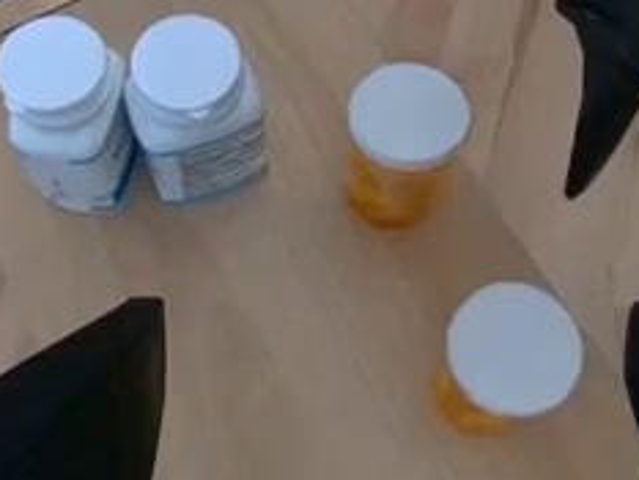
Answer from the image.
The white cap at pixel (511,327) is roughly 2 inches across.
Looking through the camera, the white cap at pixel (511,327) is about 12 inches away.
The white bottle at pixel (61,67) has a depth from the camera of 12 inches.
